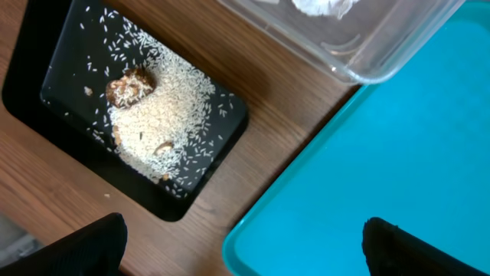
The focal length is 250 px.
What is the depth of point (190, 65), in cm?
29.6
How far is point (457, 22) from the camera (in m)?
0.24
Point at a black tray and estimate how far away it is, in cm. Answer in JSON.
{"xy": [48, 73], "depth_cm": 33.1}
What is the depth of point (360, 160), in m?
0.29
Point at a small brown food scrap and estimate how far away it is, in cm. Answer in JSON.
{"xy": [128, 89], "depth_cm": 29.0}
